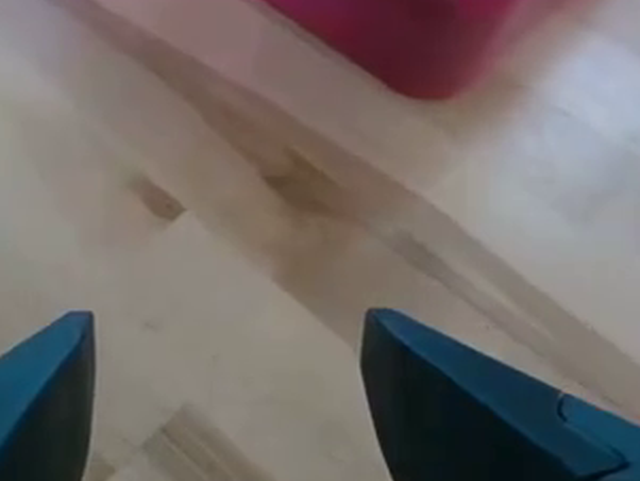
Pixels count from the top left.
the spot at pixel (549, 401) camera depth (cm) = 8.2
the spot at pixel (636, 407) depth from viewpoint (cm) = 21.4
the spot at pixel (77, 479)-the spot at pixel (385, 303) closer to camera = spot at pixel (77, 479)
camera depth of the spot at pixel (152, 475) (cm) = 17.2
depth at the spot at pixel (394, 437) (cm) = 10.3
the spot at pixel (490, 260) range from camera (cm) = 23.1
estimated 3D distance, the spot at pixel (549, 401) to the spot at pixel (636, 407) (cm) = 14.8
